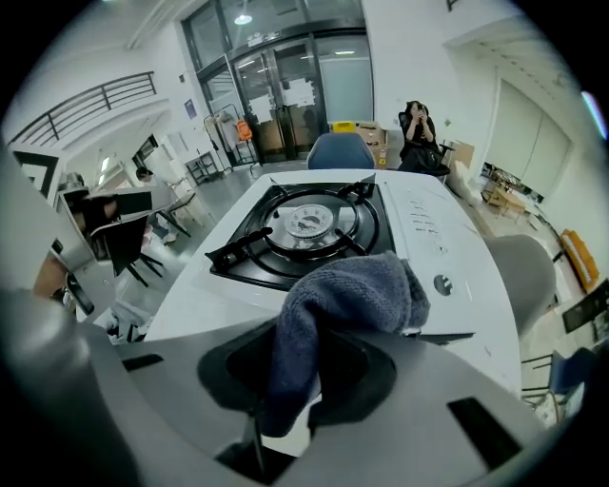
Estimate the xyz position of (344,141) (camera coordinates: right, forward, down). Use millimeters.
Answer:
(289, 791, -683)

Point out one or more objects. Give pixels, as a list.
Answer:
- knob [442,282]

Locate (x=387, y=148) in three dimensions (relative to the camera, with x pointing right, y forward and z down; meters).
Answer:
(1.370, 1.798, -1.530)

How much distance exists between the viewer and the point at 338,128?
6.843ft

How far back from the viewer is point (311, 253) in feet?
0.50

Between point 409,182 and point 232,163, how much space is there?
4253mm

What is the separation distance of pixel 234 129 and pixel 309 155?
2.79 meters

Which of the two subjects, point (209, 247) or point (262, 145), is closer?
point (209, 247)

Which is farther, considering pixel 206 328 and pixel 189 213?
pixel 189 213

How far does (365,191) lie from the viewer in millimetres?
211

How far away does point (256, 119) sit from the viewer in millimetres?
2413

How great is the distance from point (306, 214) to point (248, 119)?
3.70 metres

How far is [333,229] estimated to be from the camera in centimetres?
17.2

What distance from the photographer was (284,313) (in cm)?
8.7

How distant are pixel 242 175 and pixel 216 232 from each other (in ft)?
10.81

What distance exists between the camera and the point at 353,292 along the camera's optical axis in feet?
0.26

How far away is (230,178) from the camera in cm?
303.7

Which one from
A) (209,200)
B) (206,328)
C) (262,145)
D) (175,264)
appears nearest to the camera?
(206,328)
